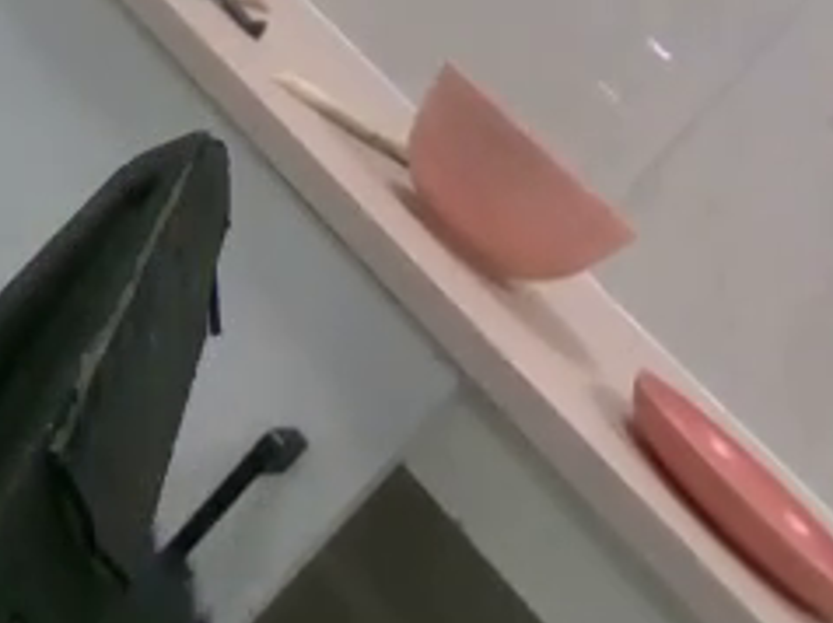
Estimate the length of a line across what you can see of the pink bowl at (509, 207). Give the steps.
Real size ~ 12.2 cm
Opposite edges: (415, 122), (578, 270)
Apparent size = sqrt((578 - 415)**2 + (270 - 122)**2) = 220 px
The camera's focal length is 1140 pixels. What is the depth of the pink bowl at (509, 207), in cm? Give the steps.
Distance = focal length * real size / apparent size = 1140 * 12.2 / 220 = 63.2 cm
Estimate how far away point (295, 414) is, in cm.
53.5
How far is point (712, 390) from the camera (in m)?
1.049
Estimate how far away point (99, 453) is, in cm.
9.2
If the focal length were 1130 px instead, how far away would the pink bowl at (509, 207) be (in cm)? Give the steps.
Distance = focal length * real size / apparent size = 1130 * 12.2 / 220 = 62.7 cm
